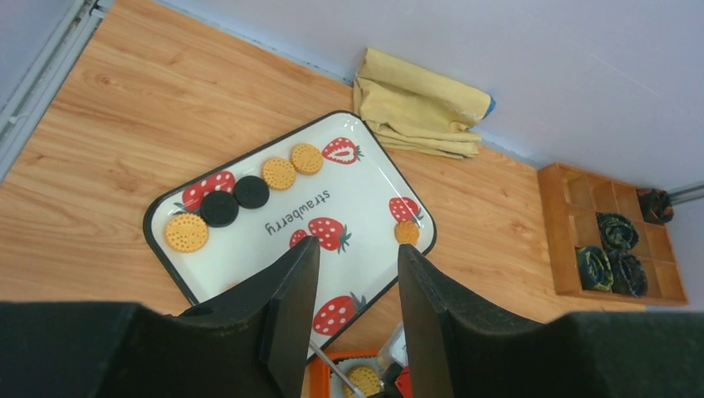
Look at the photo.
Operator: Say the depth of the strawberry-printed tray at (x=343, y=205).
Robot: 536 mm
Operator: Say the depth of the cookie at (x=187, y=228).
Robot: 426 mm
Operator: In order to align with the cookie at (x=187, y=228), should the arm translate left or right?
Robot: left
Operator: Is the strawberry-printed tray located on the left relative to the gripper in this image?
Robot: yes
